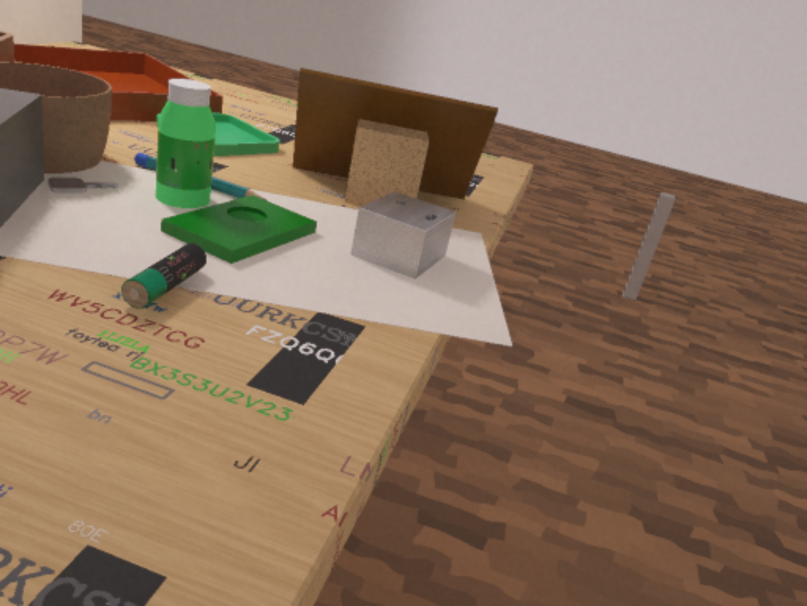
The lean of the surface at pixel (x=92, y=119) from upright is 2°.
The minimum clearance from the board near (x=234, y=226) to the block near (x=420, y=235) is 1.6 inches.
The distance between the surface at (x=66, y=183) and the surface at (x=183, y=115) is 4.2 inches.
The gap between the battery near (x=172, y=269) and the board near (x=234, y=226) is 0.9 inches.
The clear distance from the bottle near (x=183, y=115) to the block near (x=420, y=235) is 5.1 inches.
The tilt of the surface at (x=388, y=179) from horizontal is 90°.
